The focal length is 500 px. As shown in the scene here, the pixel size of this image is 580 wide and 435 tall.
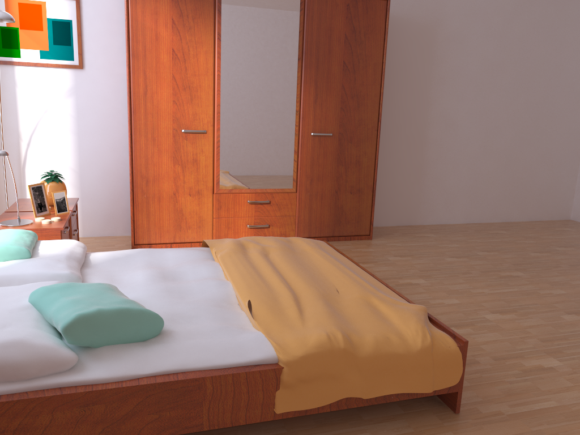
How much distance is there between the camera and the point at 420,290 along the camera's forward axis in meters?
3.19

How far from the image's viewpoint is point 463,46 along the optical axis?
479 cm

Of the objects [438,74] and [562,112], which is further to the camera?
[562,112]

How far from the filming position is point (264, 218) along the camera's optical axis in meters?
4.08

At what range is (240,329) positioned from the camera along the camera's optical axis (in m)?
1.82

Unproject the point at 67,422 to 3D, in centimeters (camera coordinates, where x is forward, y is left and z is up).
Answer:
(145, 64, -59)

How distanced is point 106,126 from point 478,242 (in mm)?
3309

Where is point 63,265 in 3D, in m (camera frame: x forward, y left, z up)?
(2.19, 0.98, -0.21)

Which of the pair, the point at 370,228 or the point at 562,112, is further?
the point at 562,112

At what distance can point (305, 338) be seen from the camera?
1704mm

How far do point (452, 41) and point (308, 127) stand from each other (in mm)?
1827

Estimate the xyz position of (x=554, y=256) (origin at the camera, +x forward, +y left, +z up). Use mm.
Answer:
(4101, -2157, -321)

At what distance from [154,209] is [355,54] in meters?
1.99

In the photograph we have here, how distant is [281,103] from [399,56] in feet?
4.66

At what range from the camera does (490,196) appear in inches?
207

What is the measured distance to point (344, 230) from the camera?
4313mm

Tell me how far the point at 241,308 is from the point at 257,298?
9 cm

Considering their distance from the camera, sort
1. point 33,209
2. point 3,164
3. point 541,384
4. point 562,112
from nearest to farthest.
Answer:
point 541,384, point 33,209, point 3,164, point 562,112

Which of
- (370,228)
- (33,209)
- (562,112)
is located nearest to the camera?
(33,209)

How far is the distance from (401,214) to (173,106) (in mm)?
2479

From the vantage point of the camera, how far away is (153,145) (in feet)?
12.1

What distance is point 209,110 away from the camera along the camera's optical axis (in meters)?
3.76

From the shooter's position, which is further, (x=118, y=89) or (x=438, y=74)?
(x=438, y=74)
